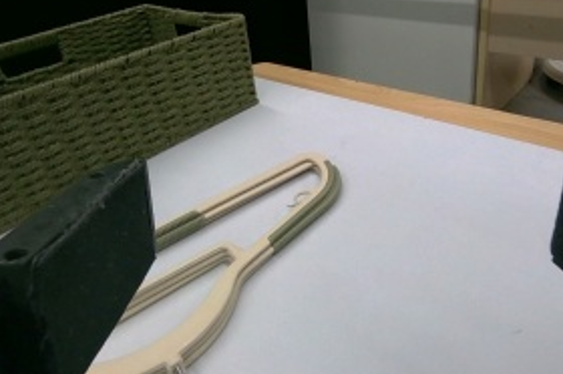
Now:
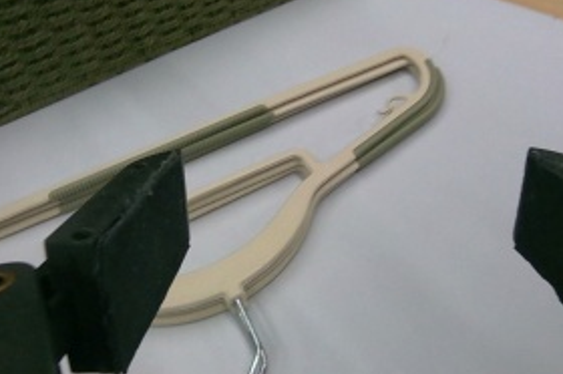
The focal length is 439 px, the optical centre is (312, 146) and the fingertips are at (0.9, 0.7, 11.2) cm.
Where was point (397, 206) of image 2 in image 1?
[305, 277]
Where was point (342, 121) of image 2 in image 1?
[260, 217]
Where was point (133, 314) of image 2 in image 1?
[79, 336]
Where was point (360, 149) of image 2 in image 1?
[274, 236]
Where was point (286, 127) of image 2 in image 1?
[215, 228]
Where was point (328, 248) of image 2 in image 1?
[252, 317]
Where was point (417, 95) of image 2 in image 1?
[318, 189]
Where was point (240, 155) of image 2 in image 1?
[177, 254]
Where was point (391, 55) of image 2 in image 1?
[298, 159]
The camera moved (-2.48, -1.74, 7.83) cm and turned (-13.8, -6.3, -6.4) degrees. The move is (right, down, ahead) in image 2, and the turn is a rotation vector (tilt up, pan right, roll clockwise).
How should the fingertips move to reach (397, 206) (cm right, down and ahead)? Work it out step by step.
Match in image 1: (305, 277)
Lens distortion: small
Corrected for the turn = (305, 277) rotated by (13.8, 6.3, 6.4) degrees = (345, 169)
Shift in x = 345 - 397 = -52 px
Pixels from centre = 345 - 312 = 33 px
Depth = (focal length * move right - pixels from centre * move ahead) / shift = (439 * (-2.48) - 33 * 7.83) / (-52) = (-1088.72 - 258.39) / (-52) = -1347.11 / (-52) = 25.9 cm
Right of the camera = (x - centre x) * depth / focal length = (397 - 312) * 25.9 / 439 = 5.0 cm
Down from the camera = (y - centre y) * depth / focal length = (206 - 146) * 25.9 / 439 = 3.5 cm
Offset = (right, down, depth) - fingertips = (5.0, 3.5, 25.9) - (0.9, 0.7, 11.2) = (4.1, 2.8, 14.7) cm
If I closed now, would that point be between the fingertips? no
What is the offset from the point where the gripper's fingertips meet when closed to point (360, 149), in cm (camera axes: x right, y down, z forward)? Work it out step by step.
Match in image 1: (274, 236)
Lens distortion: small
Corrected for the turn = (274, 236) rotated by (13.8, 6.3, 6.4) degrees = (319, 127)
Shift in x = 319 - 360 = -41 px
Pixels from centre = 319 - 312 = 7 px
Depth = (focal length * move right - pixels from centre * move ahead) / shift = (439 * (-2.48) - 7 * 7.83) / (-41) = (-1088.72 - 54.81) / (-41) = -1143.53 / (-41) = 27.9 cm
Right of the camera = (x - centre x) * depth / focal length = (360 - 312) * 27.9 / 439 = 3.1 cm
Down from the camera = (y - centre y) * depth / focal length = (149 - 146) * 27.9 / 439 = 0.2 cm
Offset = (right, down, depth) - fingertips = (3.1, 0.2, 27.9) - (0.9, 0.7, 11.2) = (2.2, -0.5, 16.7) cm
If I closed now, would that point be between the fingertips? no
